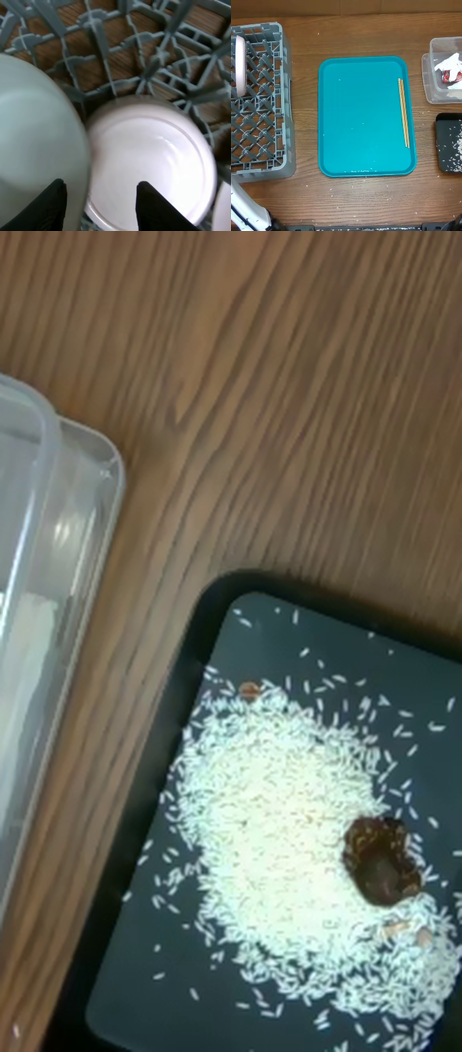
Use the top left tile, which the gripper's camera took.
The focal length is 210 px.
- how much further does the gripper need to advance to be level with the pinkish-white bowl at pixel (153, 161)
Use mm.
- ~43 mm
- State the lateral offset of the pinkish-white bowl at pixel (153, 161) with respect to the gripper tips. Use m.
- right 0.036 m
